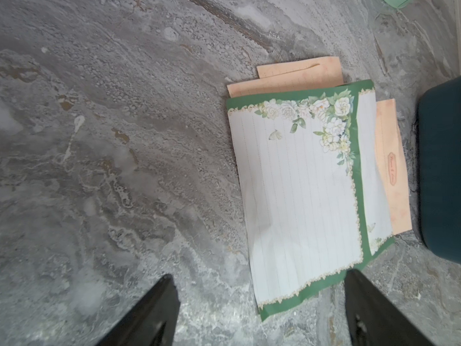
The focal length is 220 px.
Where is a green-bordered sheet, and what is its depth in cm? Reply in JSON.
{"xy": [313, 193], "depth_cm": 19.1}
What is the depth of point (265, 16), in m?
0.209
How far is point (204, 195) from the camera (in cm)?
16.6
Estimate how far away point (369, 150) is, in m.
0.213
